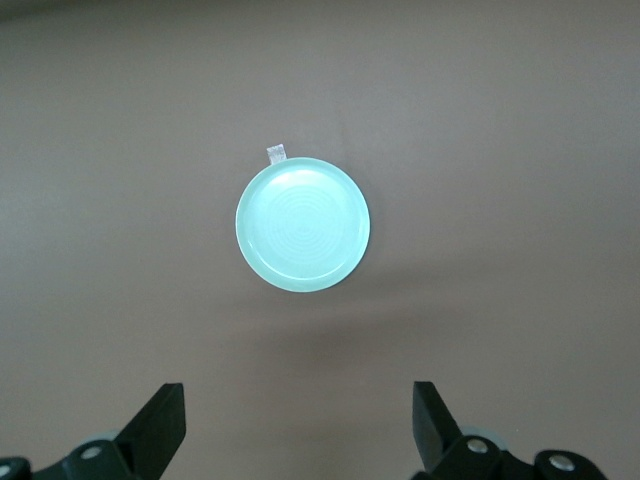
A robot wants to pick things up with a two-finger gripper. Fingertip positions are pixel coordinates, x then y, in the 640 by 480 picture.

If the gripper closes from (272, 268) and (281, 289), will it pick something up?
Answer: No

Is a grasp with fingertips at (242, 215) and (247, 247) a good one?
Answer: No

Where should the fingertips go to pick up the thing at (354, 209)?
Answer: [[228, 229], [261, 233]]

